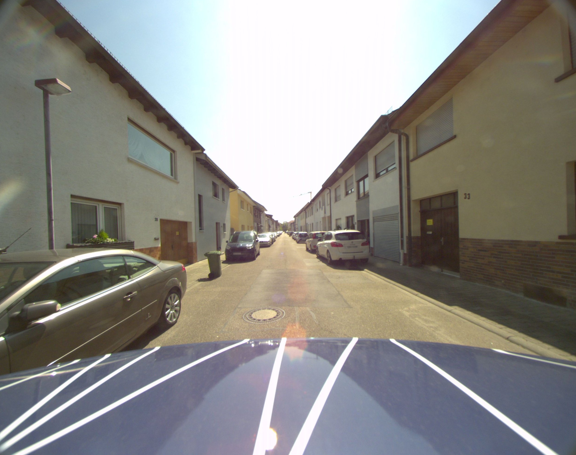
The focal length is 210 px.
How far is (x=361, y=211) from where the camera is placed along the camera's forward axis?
13.3 meters

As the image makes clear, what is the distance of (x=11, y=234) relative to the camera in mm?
3674

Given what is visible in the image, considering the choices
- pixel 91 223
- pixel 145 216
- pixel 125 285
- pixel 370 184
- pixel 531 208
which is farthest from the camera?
pixel 370 184

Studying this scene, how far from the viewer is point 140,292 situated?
2.83 metres

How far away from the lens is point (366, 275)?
804 cm

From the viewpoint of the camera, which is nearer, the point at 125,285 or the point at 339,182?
the point at 125,285

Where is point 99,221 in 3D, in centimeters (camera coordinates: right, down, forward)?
(-507, -15, 558)

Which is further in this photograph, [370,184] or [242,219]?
[242,219]

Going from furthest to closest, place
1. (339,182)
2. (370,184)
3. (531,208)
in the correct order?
(339,182) > (370,184) > (531,208)

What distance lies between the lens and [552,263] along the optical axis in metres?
3.90

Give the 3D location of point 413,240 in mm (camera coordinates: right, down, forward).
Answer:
(4776, 501, 8095)

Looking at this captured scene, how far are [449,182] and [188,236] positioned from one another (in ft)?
36.3

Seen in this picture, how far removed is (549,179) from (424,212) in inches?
168

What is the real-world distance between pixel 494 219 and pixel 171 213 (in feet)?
34.5

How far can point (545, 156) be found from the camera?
4.02 meters

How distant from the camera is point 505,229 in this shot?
186 inches

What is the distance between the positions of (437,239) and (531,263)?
301 centimetres

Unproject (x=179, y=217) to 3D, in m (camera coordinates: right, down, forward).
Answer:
(-4.99, -0.44, 9.56)

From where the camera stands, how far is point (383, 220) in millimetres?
10317

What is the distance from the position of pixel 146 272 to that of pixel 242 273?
5.74m

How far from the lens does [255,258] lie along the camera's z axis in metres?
11.8

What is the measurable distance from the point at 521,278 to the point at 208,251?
13060mm

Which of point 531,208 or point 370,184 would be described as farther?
point 370,184
